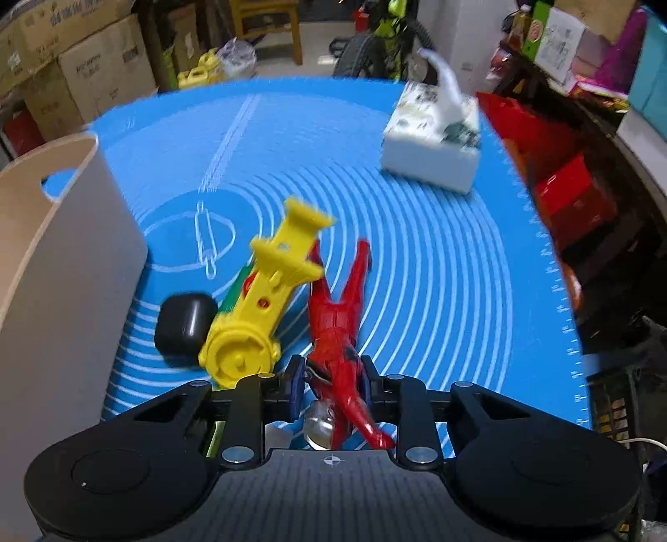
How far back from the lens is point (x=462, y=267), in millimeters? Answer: Roughly 233 millimeters.
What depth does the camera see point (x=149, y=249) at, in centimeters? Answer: 24.1 centimeters, roughly.
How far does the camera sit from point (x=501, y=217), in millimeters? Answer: 260 millimeters.
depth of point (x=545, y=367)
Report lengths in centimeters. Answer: Maybe 19.0 centimeters.
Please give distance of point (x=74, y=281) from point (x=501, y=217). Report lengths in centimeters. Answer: Around 34.1 centimeters.
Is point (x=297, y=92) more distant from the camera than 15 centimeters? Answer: yes
